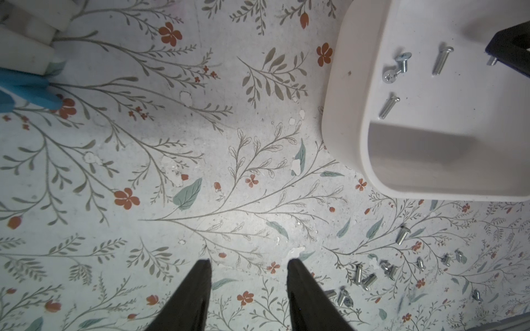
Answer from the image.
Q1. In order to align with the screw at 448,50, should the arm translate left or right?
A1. Right

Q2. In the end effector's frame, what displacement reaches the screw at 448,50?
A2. 18.8 centimeters right, then 10.0 centimeters up, then 14.5 centimeters forward

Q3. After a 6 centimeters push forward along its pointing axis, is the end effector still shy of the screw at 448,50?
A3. Yep

